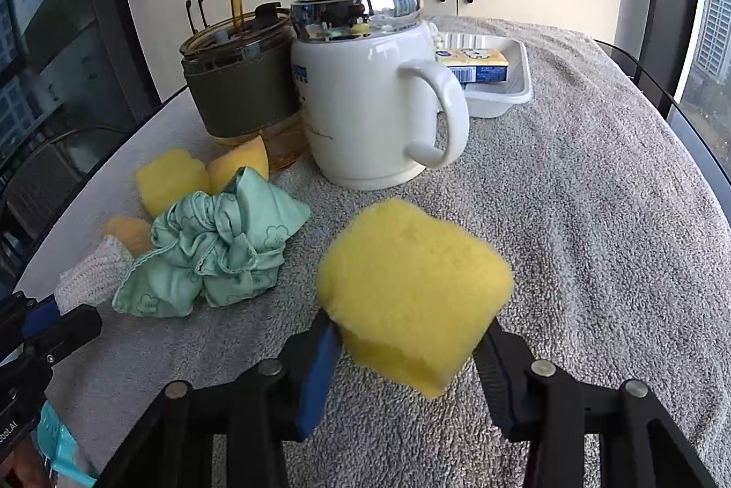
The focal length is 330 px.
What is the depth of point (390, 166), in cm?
19.7
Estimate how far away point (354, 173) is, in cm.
19.9
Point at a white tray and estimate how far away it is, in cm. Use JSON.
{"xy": [503, 95], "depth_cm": 22.5}
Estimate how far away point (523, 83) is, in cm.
24.8
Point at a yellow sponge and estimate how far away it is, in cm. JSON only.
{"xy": [414, 279], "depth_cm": 10.4}
